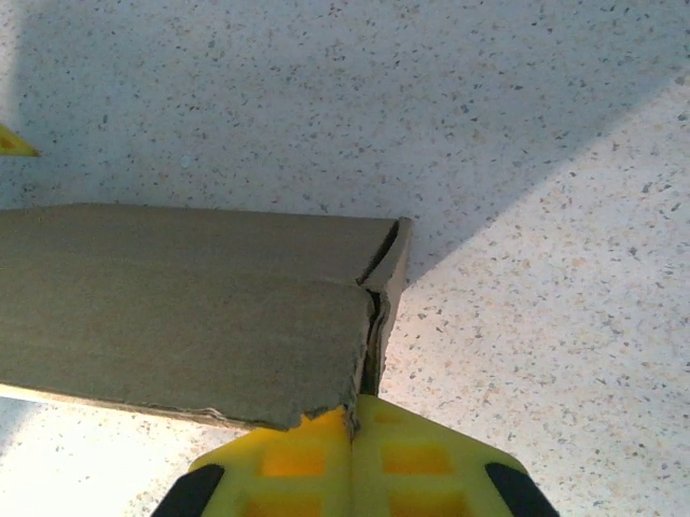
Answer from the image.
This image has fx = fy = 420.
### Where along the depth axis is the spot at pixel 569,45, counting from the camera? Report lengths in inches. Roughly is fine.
~8 in

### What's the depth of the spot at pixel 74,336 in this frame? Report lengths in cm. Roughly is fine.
~9 cm

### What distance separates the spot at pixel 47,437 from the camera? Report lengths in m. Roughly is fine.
~0.29 m

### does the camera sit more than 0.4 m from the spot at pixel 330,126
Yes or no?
no

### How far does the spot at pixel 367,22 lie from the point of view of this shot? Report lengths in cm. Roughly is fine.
~23 cm

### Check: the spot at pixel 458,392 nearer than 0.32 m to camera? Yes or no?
yes

